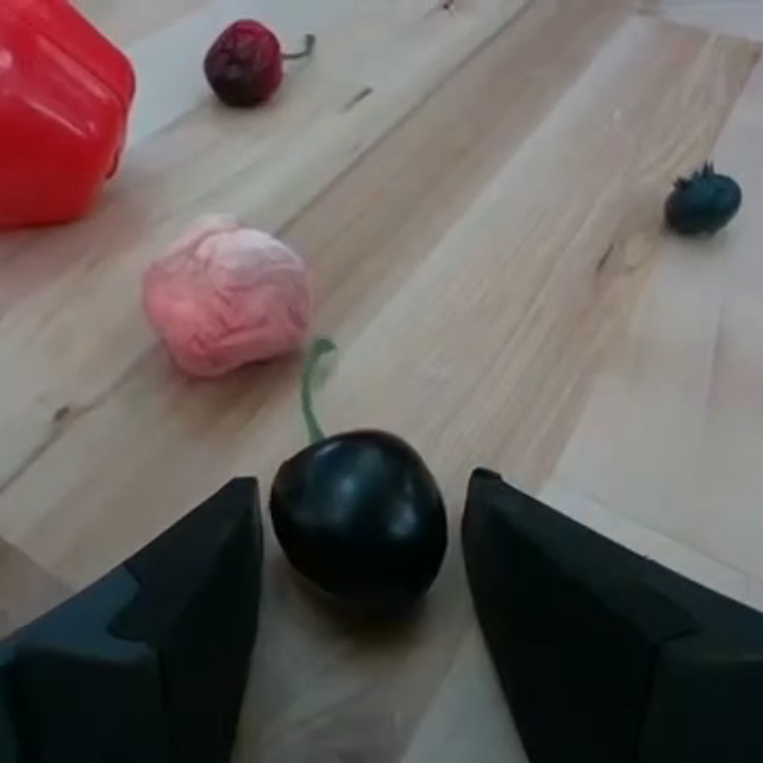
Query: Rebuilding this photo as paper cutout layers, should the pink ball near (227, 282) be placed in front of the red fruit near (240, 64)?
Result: yes
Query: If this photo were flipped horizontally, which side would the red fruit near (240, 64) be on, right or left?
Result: right
